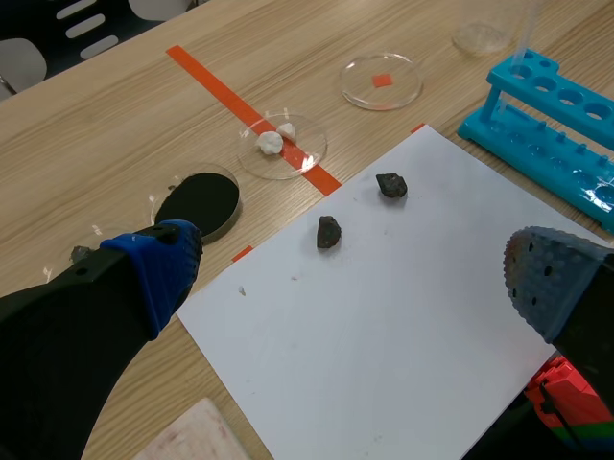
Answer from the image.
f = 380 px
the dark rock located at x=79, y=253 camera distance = 0.31 metres
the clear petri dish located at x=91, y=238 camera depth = 0.35 metres
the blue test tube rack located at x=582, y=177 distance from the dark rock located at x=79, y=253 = 0.44 metres
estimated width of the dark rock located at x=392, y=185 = 0.02 metres
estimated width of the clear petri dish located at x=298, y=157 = 0.09 metres
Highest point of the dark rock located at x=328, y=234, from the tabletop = 0.02 metres
